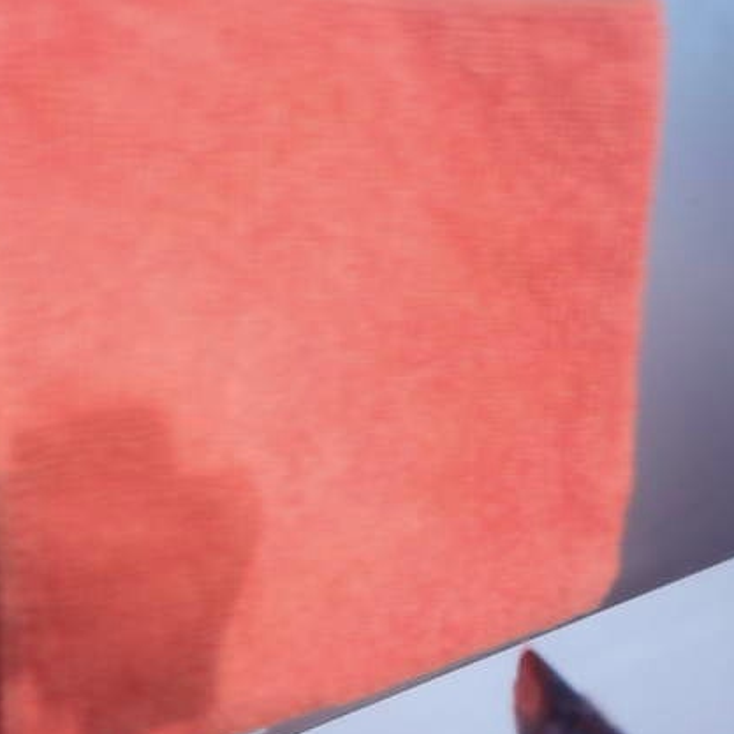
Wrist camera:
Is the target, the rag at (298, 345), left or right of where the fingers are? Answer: right
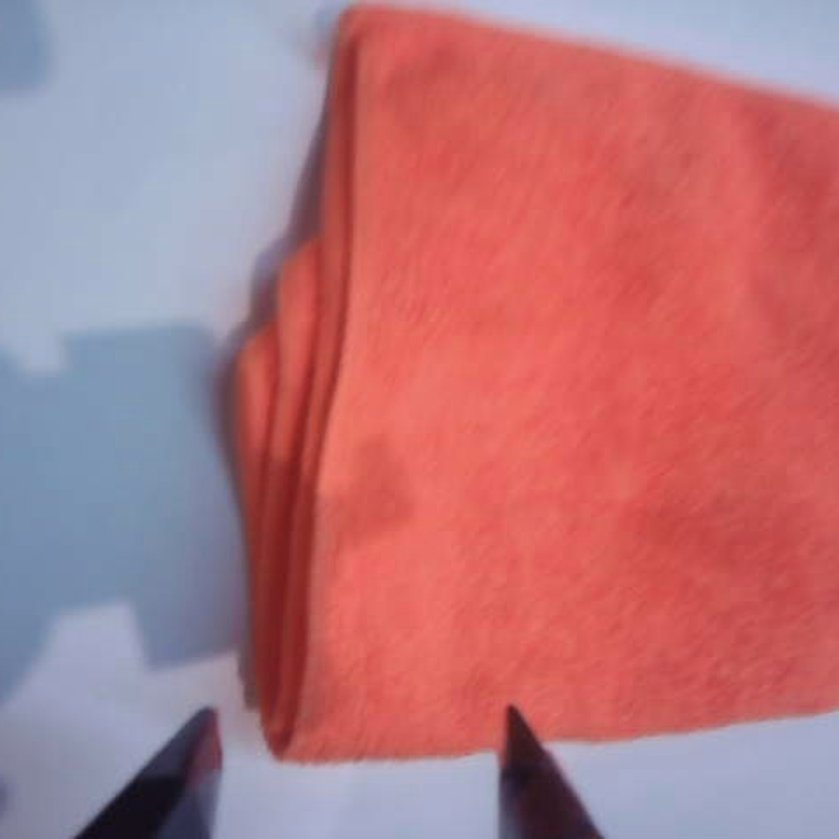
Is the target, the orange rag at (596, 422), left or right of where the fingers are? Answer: right
